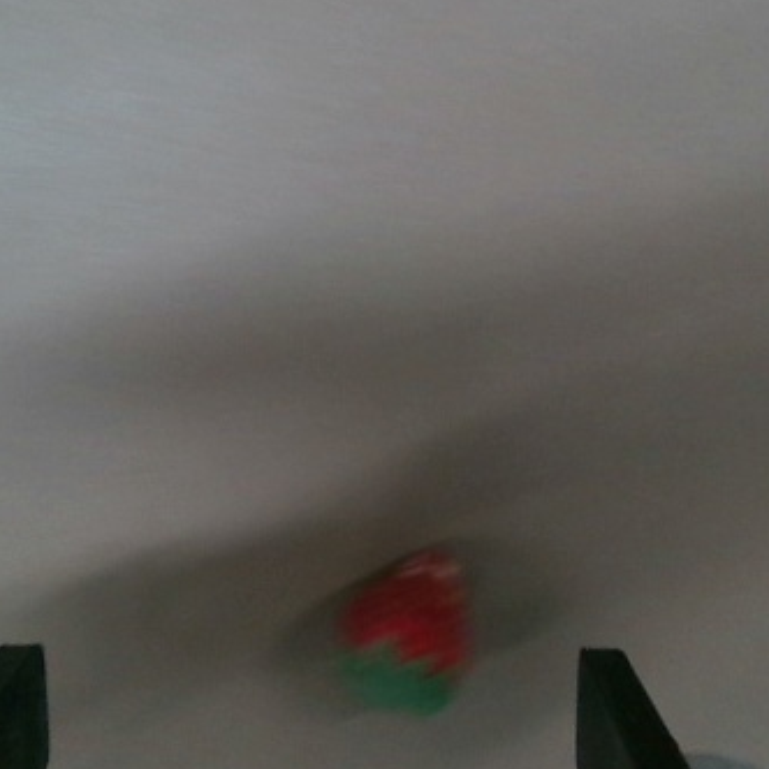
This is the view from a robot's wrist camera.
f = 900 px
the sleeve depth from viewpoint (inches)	not found
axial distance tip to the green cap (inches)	1.4
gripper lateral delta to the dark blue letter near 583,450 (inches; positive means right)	not in frame
